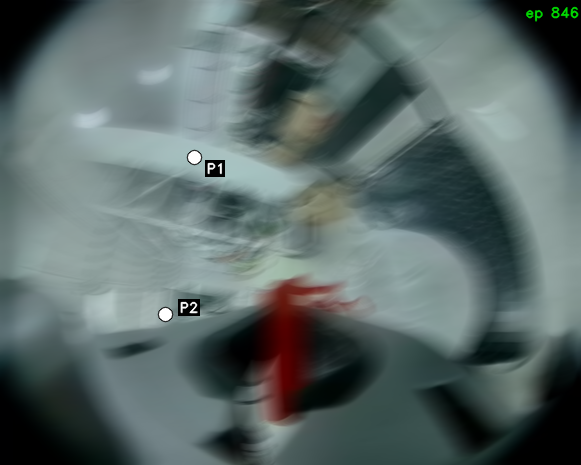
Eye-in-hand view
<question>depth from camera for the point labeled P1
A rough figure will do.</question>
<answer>887 mm</answer>
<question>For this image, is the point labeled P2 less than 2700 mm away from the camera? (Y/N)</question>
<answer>N</answer>
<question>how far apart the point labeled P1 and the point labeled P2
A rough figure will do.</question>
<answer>5975 mm</answer>
